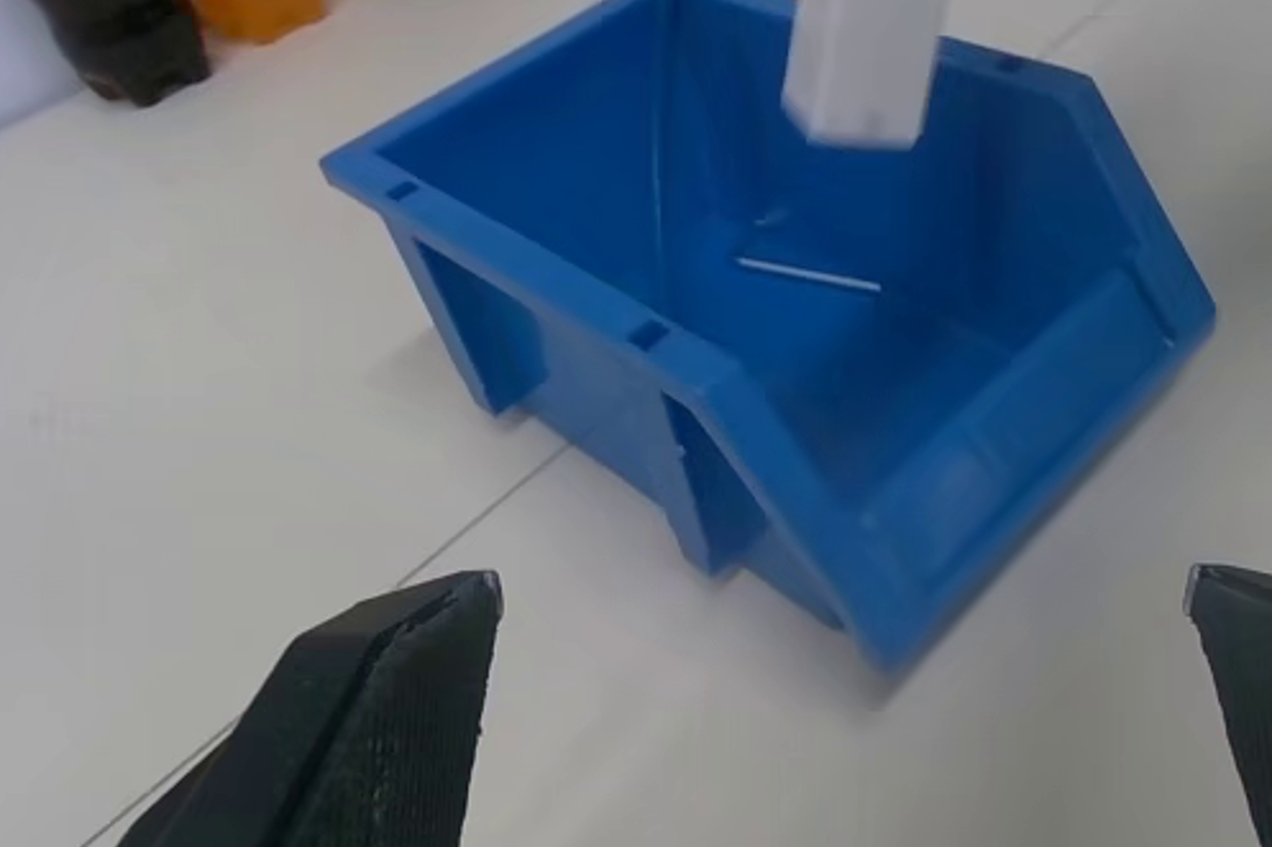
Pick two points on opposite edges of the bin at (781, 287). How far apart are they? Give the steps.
Physical size ≈ 15.5 cm
Edges: (578, 444), (1064, 69)
Apparent size = √((1064 − 578)² + (444 − 69)²) = 614 px
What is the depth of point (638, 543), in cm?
26.2
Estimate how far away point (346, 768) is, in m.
0.067
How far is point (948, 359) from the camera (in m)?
0.282
